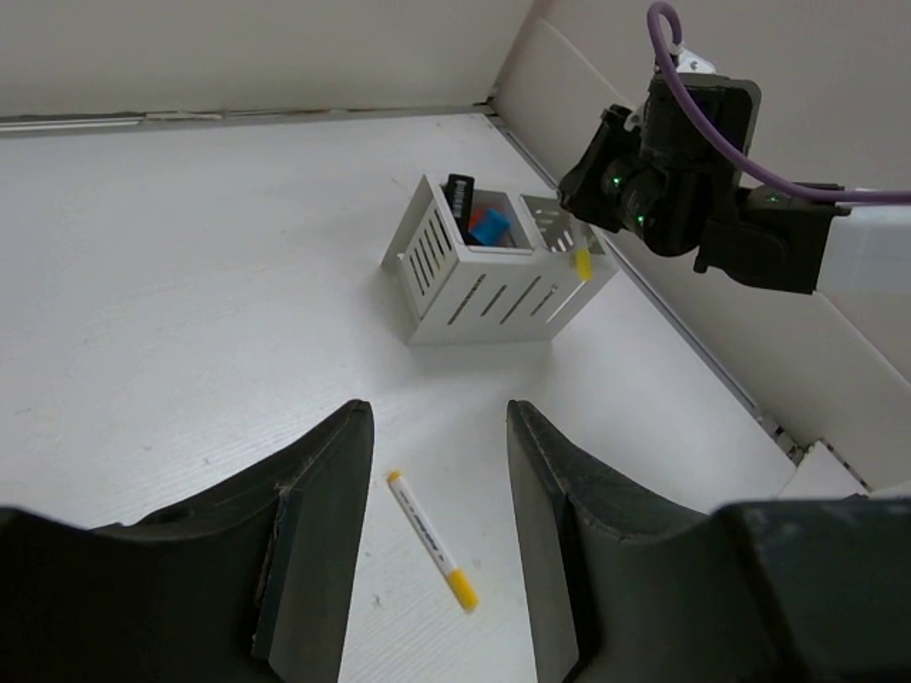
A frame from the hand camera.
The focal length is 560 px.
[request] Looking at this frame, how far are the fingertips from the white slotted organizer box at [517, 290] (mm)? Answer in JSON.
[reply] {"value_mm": 389}
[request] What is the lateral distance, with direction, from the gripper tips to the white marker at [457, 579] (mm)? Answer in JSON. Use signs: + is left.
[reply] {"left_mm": -4}
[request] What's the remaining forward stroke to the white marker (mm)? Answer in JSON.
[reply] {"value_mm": 52}
